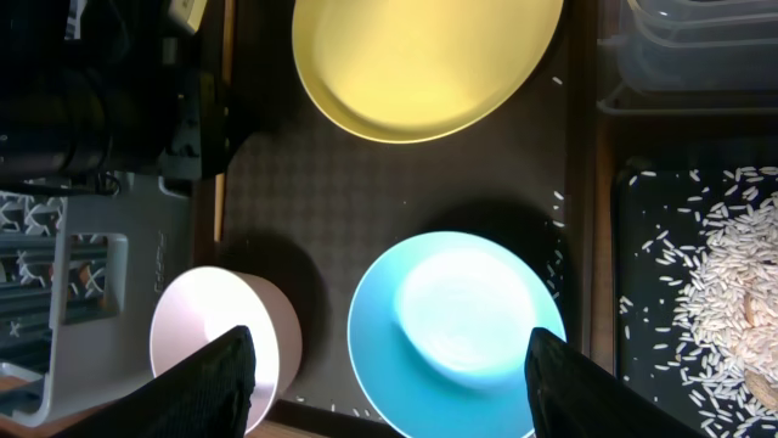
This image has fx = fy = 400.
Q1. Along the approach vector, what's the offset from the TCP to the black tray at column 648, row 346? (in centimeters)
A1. 9.8 centimeters.

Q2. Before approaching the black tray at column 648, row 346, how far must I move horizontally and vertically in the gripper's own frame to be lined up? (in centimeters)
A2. 14.6 centimeters to the right, 8.4 centimeters down.

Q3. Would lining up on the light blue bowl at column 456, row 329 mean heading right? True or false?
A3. True.

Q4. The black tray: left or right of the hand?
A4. Right.

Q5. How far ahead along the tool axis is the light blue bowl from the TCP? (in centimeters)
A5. 13.0 centimeters.

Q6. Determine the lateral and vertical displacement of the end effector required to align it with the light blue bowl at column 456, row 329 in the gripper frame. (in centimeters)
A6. 4.5 centimeters to the right, 10.0 centimeters down.

